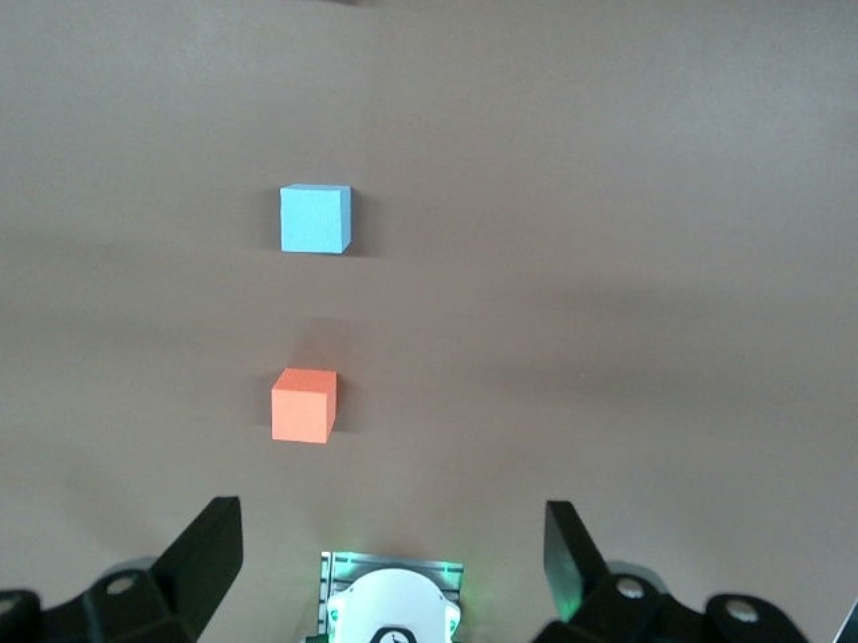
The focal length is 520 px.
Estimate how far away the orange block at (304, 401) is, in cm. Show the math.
Physical size ~ 8.1 cm
Endpoints: (304, 370), (304, 441)
Size in pixels = 441 - 370 = 71 px
Distance from the camera = focal length * physical size / size in pixels = 520 * 8.1 / 71 = 59.3 cm
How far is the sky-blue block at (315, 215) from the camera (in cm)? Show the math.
Physical size ~ 6.3 cm
Endpoints: (315, 185), (315, 252)
Size in pixels = 252 - 185 = 67 px
Distance from the camera = focal length * physical size / size in pixels = 520 * 6.3 / 67 = 48.9 cm
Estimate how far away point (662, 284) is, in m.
0.581
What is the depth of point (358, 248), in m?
0.567
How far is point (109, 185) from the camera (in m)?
0.543
